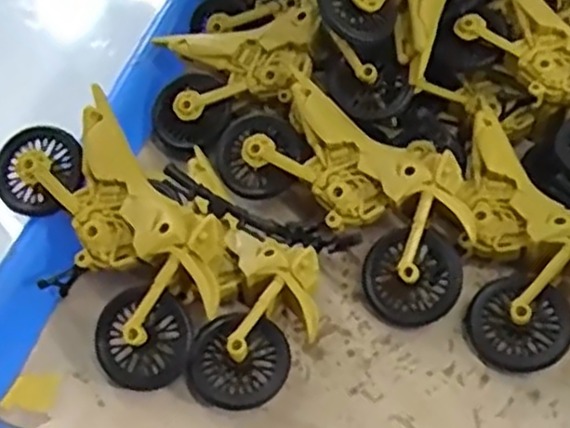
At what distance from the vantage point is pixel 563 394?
0.924 ft

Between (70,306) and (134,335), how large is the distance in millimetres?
44

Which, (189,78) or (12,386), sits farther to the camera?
(189,78)

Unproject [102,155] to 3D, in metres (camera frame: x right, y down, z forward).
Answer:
(-0.072, -0.023, 0.291)

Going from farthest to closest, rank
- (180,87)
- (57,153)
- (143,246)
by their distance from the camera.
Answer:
1. (180,87)
2. (57,153)
3. (143,246)

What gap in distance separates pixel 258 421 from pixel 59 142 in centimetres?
13.9

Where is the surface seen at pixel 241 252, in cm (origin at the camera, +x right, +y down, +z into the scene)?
(-1.8, 1.6, 29.9)

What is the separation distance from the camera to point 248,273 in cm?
28.8

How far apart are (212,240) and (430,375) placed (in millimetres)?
99

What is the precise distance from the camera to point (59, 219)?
0.977 ft

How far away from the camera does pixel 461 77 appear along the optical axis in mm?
359

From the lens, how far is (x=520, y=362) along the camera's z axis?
286 mm

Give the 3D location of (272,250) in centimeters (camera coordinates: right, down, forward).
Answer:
(-0.5, 1.5, 29.3)

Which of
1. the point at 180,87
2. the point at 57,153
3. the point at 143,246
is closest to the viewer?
the point at 143,246

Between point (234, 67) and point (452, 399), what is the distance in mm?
176

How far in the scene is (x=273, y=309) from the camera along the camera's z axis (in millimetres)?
296

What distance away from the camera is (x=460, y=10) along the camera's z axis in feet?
1.156

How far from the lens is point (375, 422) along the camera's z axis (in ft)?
0.905

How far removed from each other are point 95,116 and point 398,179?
12.4cm

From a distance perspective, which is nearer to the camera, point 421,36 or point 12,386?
point 12,386

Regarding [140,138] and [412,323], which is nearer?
[412,323]

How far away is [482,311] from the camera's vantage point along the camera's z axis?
295 mm

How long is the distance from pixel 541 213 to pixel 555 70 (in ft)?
0.246
